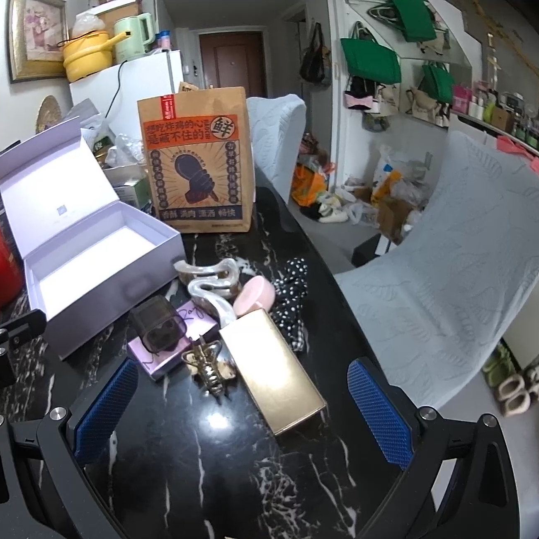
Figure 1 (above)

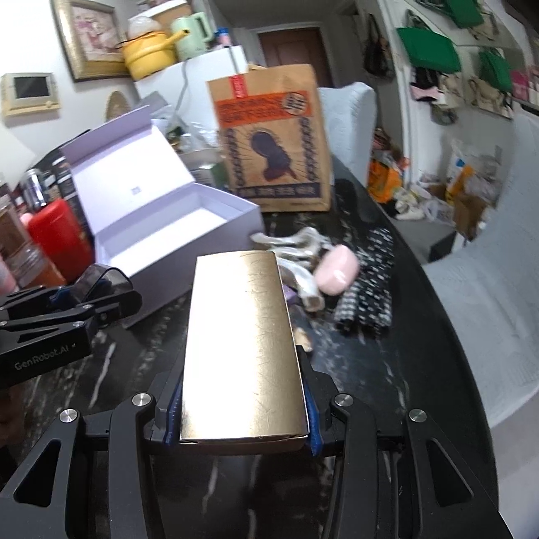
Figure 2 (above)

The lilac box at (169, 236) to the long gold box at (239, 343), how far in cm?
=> 38.3
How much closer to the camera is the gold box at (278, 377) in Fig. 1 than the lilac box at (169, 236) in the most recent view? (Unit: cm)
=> 25.8
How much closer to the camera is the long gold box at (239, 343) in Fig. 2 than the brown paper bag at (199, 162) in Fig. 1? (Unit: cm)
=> 24.0
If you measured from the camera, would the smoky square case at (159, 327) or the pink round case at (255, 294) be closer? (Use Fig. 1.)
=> smoky square case
